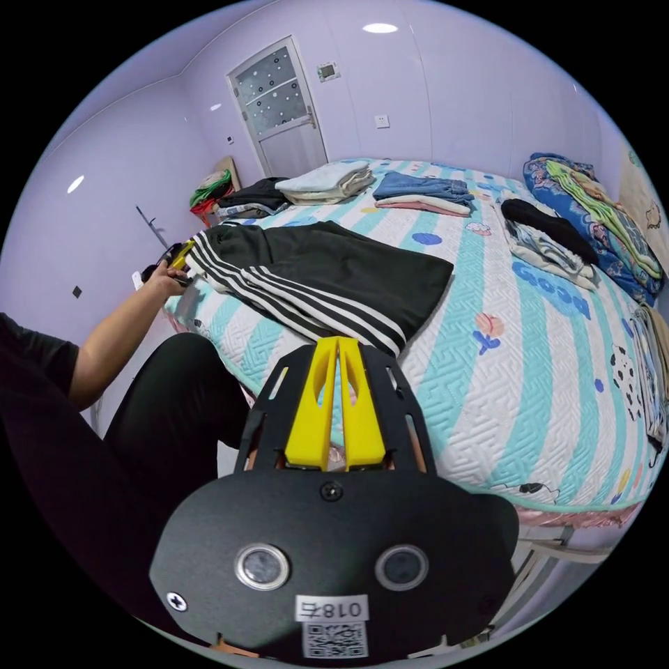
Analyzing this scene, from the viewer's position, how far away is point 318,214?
64.6 cm

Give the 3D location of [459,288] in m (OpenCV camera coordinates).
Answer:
(0.239, -0.104, 0.334)

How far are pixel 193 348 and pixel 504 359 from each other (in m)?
0.58

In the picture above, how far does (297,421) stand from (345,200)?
0.87m

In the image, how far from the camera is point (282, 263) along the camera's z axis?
0.43 m

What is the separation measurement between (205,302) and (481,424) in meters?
0.64

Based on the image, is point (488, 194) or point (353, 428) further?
point (488, 194)

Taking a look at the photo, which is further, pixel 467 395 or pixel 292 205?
pixel 292 205

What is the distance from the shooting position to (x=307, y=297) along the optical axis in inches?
12.27

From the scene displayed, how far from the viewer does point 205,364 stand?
0.37 metres

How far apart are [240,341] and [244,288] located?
4.60 inches

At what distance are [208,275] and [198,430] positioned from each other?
1.301 feet

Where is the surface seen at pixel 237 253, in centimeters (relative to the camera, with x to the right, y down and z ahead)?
(-30.1, -26.9, 51.7)

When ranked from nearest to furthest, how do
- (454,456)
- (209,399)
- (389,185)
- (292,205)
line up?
(454,456) → (209,399) → (389,185) → (292,205)

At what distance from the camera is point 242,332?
381 millimetres

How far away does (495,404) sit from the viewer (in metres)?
0.20

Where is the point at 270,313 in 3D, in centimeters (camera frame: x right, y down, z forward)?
(-13.5, -5.7, 37.8)

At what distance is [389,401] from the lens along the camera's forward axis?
0.08 m

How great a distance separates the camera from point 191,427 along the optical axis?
291 mm

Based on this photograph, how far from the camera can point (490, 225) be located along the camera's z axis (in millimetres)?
437

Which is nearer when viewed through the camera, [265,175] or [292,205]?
[292,205]

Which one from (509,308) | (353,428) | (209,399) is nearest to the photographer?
(353,428)

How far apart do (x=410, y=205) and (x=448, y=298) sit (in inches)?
17.35
